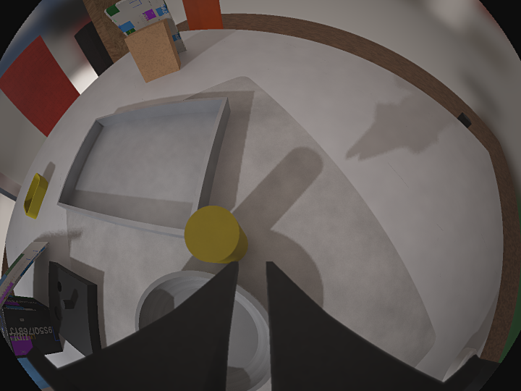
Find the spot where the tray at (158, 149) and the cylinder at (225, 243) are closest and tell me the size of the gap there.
0.8 cm

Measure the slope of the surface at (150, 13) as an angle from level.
57 degrees

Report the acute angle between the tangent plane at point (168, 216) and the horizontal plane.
0 degrees

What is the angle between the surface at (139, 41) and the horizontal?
90 degrees

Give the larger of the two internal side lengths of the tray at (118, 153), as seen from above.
25.9 cm

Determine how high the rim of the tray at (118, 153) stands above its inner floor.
2.1 cm

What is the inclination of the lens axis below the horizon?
68 degrees

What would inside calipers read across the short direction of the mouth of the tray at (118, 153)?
16.2 cm

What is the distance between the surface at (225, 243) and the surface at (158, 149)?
17.1 cm

